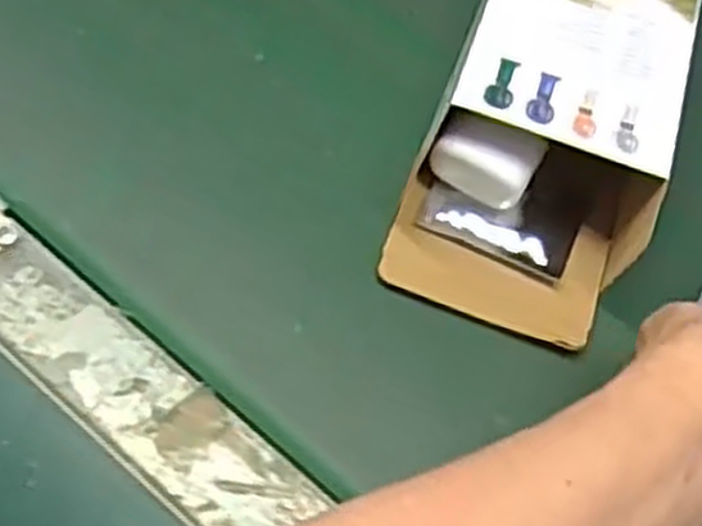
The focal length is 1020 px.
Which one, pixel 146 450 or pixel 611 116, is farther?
pixel 611 116

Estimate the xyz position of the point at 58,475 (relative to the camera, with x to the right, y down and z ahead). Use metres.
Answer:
(-0.103, 0.075, 0.367)

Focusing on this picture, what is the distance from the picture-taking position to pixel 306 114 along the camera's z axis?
50.8cm

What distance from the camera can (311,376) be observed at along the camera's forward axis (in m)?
0.412

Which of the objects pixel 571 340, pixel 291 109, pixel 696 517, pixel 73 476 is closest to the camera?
pixel 696 517

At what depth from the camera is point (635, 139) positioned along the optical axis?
1.419 feet

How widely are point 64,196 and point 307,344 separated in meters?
0.121

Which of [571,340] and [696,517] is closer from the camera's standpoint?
[696,517]

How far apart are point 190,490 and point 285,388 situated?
55mm

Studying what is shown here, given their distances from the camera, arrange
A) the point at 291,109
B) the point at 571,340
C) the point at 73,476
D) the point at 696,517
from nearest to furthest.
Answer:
the point at 696,517 < the point at 73,476 < the point at 571,340 < the point at 291,109

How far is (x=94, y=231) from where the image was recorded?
0.431 m

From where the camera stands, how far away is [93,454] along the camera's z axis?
372 millimetres

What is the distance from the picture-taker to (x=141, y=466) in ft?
1.229

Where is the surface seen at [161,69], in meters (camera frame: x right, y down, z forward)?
(-0.092, -0.094, 0.496)

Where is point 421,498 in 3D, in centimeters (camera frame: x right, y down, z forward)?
(1.8, 6.0, 26.2)

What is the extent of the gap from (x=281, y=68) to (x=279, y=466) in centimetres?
22.0

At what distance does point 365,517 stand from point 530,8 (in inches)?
11.39

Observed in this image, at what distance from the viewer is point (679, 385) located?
0.312m

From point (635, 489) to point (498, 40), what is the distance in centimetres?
23.1

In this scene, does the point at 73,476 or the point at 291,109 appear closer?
the point at 73,476

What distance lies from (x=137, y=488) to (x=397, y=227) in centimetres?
16.1

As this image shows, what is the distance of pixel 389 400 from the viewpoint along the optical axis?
16.17 inches

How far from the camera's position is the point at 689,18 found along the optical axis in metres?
0.481
